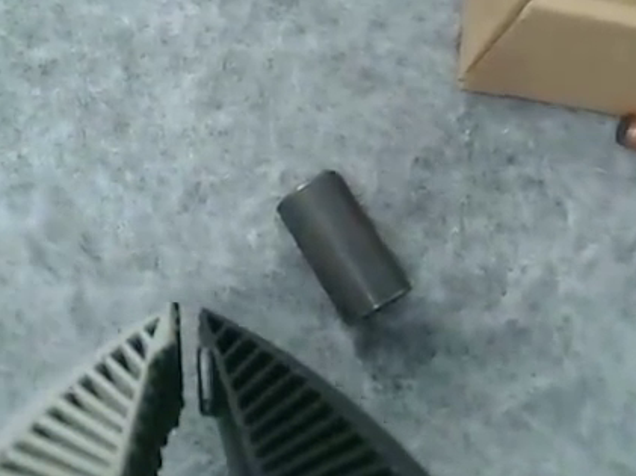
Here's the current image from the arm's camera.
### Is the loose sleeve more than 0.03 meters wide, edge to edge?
nope

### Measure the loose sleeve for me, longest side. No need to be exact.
0.03 meters or so.

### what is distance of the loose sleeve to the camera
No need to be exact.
It's 0.16 meters away.

